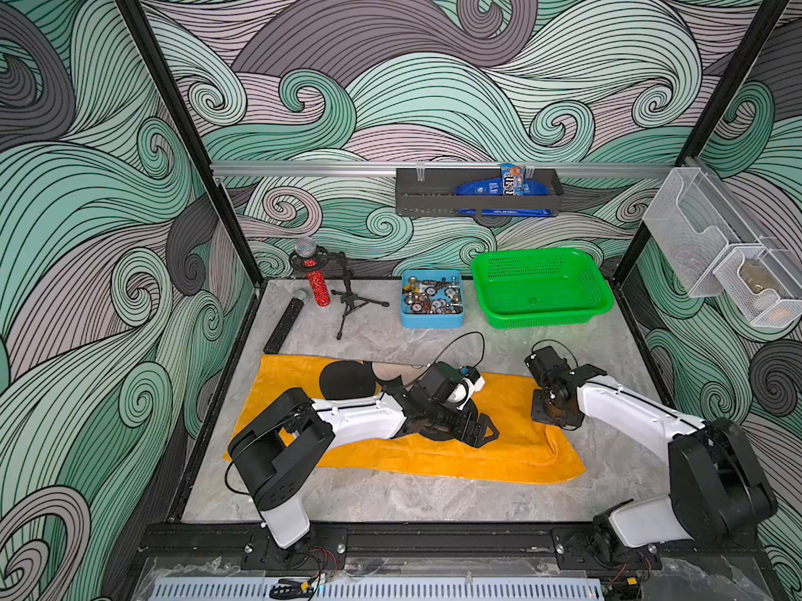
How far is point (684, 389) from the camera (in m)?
0.977
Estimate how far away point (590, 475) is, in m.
0.847
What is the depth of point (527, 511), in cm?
79.6
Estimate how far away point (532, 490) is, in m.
0.824
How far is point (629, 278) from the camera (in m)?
1.233
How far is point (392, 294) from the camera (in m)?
1.200
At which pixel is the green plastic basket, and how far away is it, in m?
(544, 288), 1.197 m
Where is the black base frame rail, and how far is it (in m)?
(572, 542), 0.733 m
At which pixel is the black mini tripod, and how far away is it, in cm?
(350, 300), 109.3 cm
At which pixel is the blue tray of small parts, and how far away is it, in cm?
(433, 299), 117.3 cm
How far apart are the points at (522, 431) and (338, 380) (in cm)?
47.2
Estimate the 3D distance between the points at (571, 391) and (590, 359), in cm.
46.5
